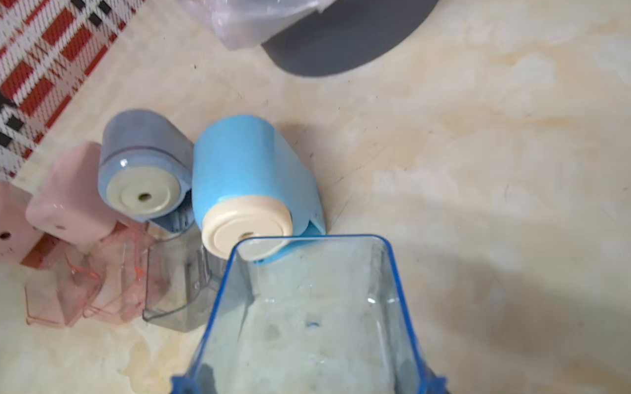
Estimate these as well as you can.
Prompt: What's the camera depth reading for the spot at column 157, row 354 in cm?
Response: 24.5 centimetres

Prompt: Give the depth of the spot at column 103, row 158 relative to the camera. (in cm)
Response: 23.1 centimetres

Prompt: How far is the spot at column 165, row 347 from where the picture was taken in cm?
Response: 24.5 centimetres

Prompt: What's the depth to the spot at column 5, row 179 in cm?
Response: 54.0 centimetres

